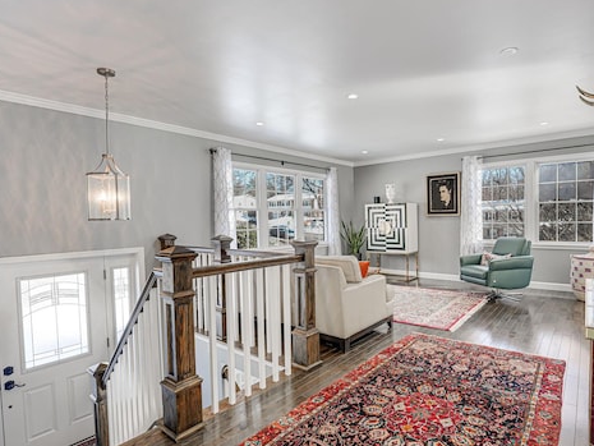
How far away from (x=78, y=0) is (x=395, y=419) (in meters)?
3.11

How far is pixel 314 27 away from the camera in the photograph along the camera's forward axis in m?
2.30

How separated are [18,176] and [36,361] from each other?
1.86m

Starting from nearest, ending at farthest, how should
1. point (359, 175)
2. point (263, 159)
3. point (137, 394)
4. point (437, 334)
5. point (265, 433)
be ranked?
point (265, 433) < point (137, 394) < point (437, 334) < point (263, 159) < point (359, 175)

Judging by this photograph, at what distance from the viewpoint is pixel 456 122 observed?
4.45 metres

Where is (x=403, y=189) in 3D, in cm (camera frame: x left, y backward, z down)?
(-233, -714, -71)

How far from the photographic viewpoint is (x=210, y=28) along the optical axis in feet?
7.79

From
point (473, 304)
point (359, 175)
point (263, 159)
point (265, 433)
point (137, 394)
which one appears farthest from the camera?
point (359, 175)

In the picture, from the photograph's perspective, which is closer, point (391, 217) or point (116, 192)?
point (116, 192)

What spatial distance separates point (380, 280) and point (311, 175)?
377 centimetres

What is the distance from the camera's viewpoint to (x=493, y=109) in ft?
12.7

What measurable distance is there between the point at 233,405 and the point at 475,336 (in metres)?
2.54

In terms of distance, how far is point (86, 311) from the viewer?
4148 millimetres

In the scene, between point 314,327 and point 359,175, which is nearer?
point 314,327

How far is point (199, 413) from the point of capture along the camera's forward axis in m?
2.23

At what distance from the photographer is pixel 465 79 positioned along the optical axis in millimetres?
3057

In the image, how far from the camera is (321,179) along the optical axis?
7.26 metres

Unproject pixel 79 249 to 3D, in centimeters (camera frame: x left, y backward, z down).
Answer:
(236, -411, 30)

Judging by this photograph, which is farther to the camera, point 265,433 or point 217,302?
point 217,302

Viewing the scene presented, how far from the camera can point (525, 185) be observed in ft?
18.0

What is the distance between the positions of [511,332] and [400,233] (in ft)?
11.2

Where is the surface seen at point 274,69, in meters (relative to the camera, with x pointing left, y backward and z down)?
(0.17, -2.98, -1.31)

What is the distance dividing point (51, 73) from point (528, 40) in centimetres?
384
